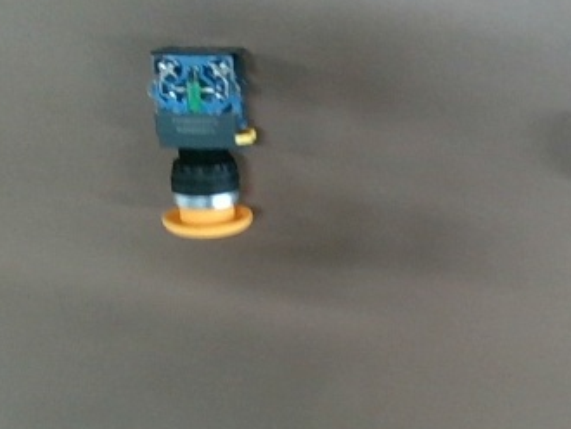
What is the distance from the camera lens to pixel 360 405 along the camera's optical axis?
35.6cm

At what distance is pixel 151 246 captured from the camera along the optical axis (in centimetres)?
33.3

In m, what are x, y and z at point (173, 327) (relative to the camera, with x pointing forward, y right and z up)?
(0.349, -0.056, -0.058)

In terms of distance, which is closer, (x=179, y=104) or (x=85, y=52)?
(x=179, y=104)

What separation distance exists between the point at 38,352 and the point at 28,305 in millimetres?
28

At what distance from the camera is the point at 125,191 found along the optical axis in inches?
12.76

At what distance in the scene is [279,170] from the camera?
12.32 inches

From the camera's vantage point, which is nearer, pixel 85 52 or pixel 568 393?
pixel 85 52

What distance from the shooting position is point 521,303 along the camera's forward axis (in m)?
0.33

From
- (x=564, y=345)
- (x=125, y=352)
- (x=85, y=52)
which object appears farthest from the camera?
(x=125, y=352)

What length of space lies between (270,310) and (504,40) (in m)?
0.17

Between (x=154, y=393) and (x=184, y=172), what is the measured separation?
0.14 m

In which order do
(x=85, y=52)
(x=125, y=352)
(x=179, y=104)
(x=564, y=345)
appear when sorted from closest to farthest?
(x=179, y=104), (x=85, y=52), (x=564, y=345), (x=125, y=352)

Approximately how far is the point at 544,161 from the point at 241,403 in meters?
0.20

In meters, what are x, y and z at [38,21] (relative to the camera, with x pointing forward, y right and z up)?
(0.299, -0.104, 0.082)

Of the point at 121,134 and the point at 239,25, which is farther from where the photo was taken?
the point at 121,134

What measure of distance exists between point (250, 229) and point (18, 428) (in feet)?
0.58

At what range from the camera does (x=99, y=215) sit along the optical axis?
1.081 ft

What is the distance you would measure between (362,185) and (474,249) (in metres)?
0.06

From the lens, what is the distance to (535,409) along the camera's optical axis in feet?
1.14

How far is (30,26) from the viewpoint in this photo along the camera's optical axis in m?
0.30

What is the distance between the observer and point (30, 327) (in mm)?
356

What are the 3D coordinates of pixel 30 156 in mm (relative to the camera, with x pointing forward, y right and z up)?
(322, -116, 27)
